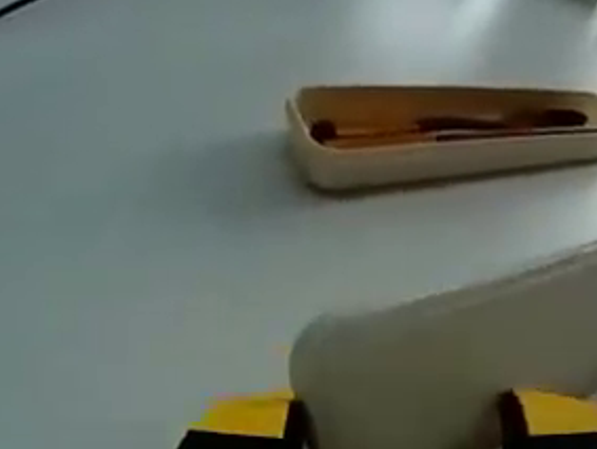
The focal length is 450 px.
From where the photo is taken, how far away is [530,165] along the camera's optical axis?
224mm

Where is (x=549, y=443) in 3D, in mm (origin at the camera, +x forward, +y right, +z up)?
(76, 50, -49)

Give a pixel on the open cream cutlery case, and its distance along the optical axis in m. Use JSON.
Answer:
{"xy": [458, 161], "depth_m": 0.202}

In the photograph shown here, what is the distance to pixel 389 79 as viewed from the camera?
0.274 metres

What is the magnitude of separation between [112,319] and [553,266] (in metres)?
0.145

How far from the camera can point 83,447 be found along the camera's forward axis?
112 mm

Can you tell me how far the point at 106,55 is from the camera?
25.4cm

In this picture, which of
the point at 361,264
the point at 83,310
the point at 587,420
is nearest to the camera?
the point at 587,420

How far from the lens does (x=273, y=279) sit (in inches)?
6.38

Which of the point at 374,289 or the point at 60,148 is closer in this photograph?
the point at 374,289

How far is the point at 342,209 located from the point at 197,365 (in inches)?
3.57

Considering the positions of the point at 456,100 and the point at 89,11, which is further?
the point at 89,11

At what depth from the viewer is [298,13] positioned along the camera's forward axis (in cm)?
32.9

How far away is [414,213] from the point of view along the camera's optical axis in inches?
7.59

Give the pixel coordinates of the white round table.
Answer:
[15, 228]

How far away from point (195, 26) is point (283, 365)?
0.822 ft

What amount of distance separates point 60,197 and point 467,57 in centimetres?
30.6

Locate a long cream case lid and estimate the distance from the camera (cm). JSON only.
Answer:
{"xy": [498, 344], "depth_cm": 11.0}

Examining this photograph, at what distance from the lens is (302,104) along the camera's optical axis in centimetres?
20.7

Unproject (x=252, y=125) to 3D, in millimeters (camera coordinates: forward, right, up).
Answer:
(223, -25, 49)
